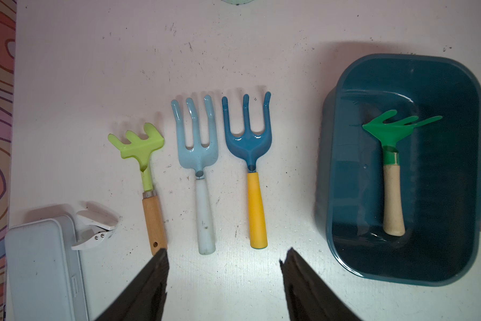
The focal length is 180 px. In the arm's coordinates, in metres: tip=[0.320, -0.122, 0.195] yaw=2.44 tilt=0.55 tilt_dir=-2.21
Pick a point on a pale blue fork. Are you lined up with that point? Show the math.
Pale blue fork: at (198, 156)
Where the gripper would land: (229, 202)
Offset right in the image ≈ -0.048 m
Offset up in the image ≈ 0.068 m
Image right, in the arm's axes = (cos(yaw), sin(yaw)) = (cos(2.44), sin(2.44)) = (-0.764, 0.645)
Image up, in the arm's axes = (-sin(yaw), cos(yaw)) = (-0.645, -0.764)
Move = offset right * image right + offset up * image up = -0.048 * (-0.764, 0.645) + 0.068 * (-0.645, -0.764) = (-0.007, -0.083) m
Goal = tip + move = (0.320, -0.122) + (-0.007, -0.083) = (0.313, -0.205) m
Distance to move = sqrt((-0.007)^2 + (-0.083)^2) = 0.083 m
Lined up (within 0.02 m)? 0.083 >= 0.02, so no
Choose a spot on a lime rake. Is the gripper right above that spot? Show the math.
Lime rake: at (145, 173)
Where the gripper would land: (229, 202)
Offset right in the image ≈ -0.128 m
Offset up in the image ≈ 0.044 m
Image right, in the arm's axes = (cos(yaw), sin(yaw)) = (cos(2.44), sin(2.44)) = (-0.764, 0.645)
Image up, in the arm's axes = (-sin(yaw), cos(yaw)) = (-0.645, -0.764)
Move = offset right * image right + offset up * image up = -0.128 * (-0.764, 0.645) + 0.044 * (-0.645, -0.764) = (0.069, -0.116) m
Goal = tip + move = (0.320, -0.122) + (0.069, -0.116) = (0.389, -0.238) m
Distance to move = sqrt(0.069^2 + (-0.116)^2) = 0.135 m
Lined up (within 0.02 m)? 0.135 >= 0.02, so no
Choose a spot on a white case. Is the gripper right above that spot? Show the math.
White case: at (42, 266)
Where the gripper would land: (229, 202)
Offset right in the image ≈ -0.271 m
Offset up in the image ≈ -0.082 m
Image right, in the arm's axes = (cos(yaw), sin(yaw)) = (cos(2.44), sin(2.44)) = (-0.764, 0.645)
Image up, in the arm's axes = (-sin(yaw), cos(yaw)) = (-0.645, -0.764)
Move = offset right * image right + offset up * image up = -0.271 * (-0.764, 0.645) + (-0.082) * (-0.645, -0.764) = (0.260, -0.112) m
Goal = tip + move = (0.320, -0.122) + (0.260, -0.112) = (0.580, -0.234) m
Distance to move = sqrt(0.260^2 + (-0.112)^2) = 0.283 m
Lined up (within 0.02 m)? 0.283 >= 0.02, so no
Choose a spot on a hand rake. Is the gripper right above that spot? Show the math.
Hand rake: at (391, 194)
Where the gripper would land: (229, 202)
Offset right in the image ≈ 0.225 m
Offset up in the image ≈ 0.014 m
Image right, in the arm's axes = (cos(yaw), sin(yaw)) = (cos(2.44), sin(2.44)) = (-0.764, 0.645)
Image up, in the arm's axes = (-sin(yaw), cos(yaw)) = (-0.645, -0.764)
Move = offset right * image right + offset up * image up = 0.225 * (-0.764, 0.645) + 0.014 * (-0.645, -0.764) = (-0.181, 0.134) m
Goal = tip + move = (0.320, -0.122) + (-0.181, 0.134) = (0.139, 0.012) m
Distance to move = sqrt((-0.181)^2 + 0.134^2) = 0.225 m
Lined up (within 0.02 m)? 0.225 >= 0.02, so no
